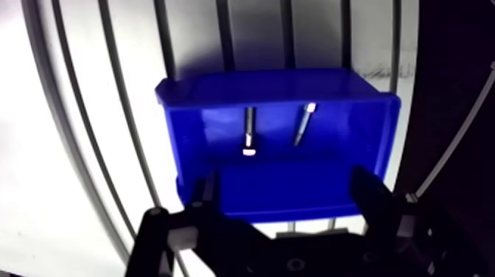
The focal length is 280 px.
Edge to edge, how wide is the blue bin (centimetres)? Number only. 11.9
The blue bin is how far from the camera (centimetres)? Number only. 19.1
